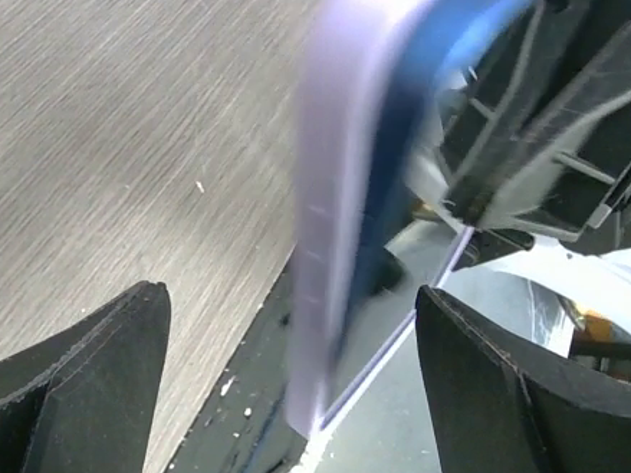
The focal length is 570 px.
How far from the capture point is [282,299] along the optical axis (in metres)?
0.428

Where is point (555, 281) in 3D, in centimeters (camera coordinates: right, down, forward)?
(18.2, 3.4, 43.2)

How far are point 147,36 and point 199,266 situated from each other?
0.149 meters

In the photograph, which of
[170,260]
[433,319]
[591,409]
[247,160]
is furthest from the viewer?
[247,160]

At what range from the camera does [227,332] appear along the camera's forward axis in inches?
15.24

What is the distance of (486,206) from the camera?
14.4cm

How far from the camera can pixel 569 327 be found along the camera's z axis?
35.59 inches

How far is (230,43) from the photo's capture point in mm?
396

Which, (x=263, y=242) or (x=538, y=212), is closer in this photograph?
(x=538, y=212)

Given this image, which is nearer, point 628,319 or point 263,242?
point 263,242

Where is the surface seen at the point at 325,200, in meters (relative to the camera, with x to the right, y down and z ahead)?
(0.001, -0.006, 0.086)

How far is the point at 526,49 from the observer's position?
16.6cm

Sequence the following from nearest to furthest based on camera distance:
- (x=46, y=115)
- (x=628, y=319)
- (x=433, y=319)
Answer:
(x=433, y=319) → (x=46, y=115) → (x=628, y=319)

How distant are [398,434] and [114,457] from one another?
47.4 centimetres

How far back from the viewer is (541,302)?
32.35 inches

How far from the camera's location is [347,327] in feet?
0.405

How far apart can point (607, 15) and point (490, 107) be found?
0.064m

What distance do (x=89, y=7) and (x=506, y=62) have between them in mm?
252

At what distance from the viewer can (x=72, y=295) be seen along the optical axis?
30.4 centimetres

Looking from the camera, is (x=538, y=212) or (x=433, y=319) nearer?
(x=433, y=319)

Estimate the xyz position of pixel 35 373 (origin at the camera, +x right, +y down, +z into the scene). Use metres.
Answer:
(-0.042, 0.020, 0.083)

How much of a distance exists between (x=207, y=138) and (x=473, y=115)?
0.254 m

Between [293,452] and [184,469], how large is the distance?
100 mm
